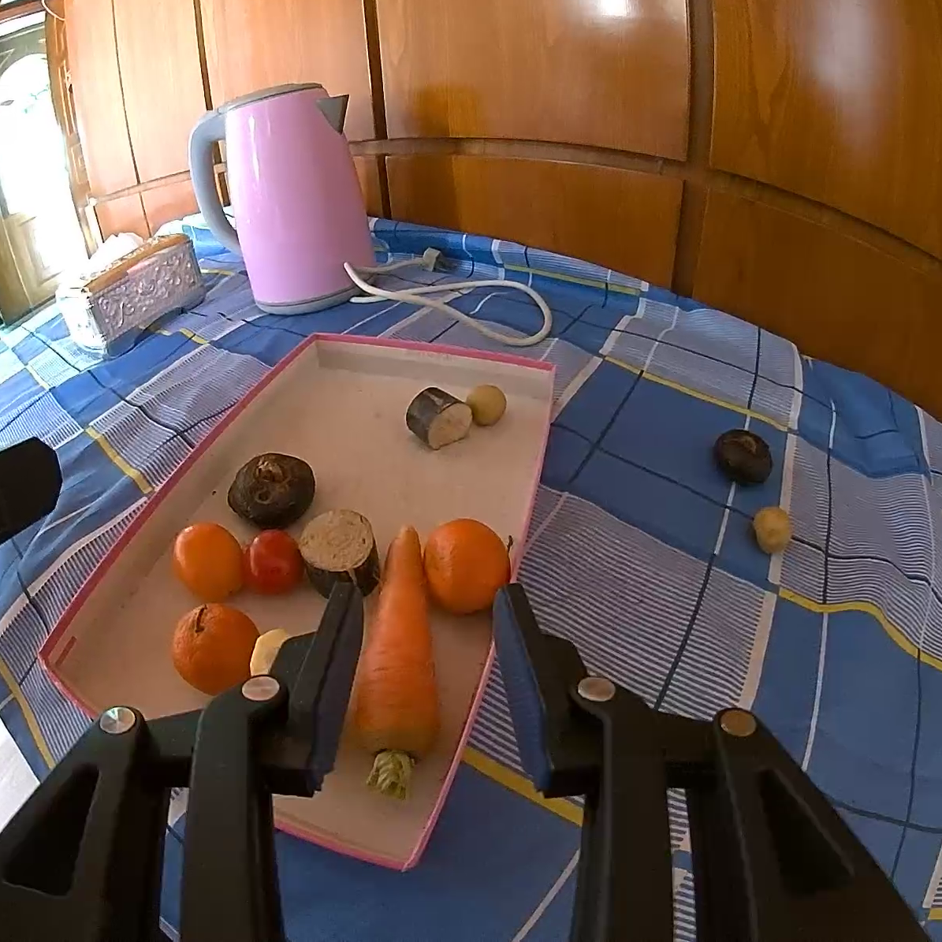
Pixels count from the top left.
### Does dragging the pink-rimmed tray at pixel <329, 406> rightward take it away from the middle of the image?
no

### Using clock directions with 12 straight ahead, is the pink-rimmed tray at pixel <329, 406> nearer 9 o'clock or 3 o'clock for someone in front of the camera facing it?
3 o'clock

